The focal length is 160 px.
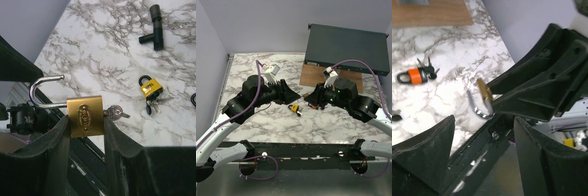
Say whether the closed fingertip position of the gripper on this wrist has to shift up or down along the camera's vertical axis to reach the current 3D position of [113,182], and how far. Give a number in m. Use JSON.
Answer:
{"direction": "down", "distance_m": 0.024}

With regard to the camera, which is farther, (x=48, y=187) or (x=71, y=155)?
(x=71, y=155)

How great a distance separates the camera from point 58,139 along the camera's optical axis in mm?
94

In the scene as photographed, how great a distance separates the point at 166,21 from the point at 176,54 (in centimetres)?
10.5

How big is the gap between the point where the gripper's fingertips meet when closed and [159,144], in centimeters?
30.1

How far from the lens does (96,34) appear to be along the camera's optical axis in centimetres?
55.5

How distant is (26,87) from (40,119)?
0.225 metres

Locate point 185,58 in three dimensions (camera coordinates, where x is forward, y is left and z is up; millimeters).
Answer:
(400, -216, 98)

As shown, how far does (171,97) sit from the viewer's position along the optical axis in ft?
1.304

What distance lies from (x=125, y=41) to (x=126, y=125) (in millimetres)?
256

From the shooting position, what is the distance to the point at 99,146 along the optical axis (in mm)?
463

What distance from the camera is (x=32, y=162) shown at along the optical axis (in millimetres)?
55

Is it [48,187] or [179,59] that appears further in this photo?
[179,59]

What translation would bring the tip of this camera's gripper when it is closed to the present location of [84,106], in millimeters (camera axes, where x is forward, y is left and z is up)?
(-11, 2, 13)

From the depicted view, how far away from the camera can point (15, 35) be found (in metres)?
0.623

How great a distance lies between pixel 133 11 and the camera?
502 millimetres

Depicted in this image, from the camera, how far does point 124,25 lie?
507 mm

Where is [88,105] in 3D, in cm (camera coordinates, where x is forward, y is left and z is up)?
(13.8, 0.8, -0.7)

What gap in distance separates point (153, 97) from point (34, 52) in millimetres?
566

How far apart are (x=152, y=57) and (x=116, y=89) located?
0.434 ft

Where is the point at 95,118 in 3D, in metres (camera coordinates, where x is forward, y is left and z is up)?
(0.140, 0.002, -0.018)

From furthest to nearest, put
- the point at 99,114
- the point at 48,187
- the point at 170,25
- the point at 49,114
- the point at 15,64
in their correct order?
the point at 49,114
the point at 170,25
the point at 15,64
the point at 99,114
the point at 48,187

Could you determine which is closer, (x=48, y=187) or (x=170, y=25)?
(x=48, y=187)

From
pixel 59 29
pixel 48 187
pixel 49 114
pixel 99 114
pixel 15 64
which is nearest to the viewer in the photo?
pixel 48 187

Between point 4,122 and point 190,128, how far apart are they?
475 mm

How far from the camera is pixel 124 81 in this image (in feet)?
1.529

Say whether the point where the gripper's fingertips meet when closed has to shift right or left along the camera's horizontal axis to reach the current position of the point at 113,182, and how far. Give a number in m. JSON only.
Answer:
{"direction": "right", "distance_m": 0.018}
